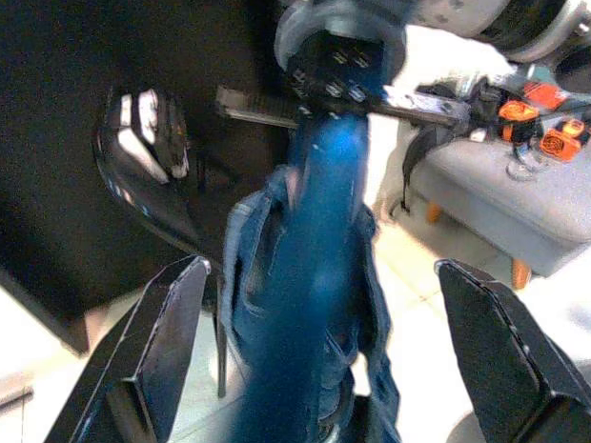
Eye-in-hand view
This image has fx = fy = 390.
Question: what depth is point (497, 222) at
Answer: 926 millimetres

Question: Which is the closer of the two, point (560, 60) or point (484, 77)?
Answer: point (560, 60)

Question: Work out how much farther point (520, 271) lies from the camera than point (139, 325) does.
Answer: 887 millimetres

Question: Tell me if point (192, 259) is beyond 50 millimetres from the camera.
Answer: yes

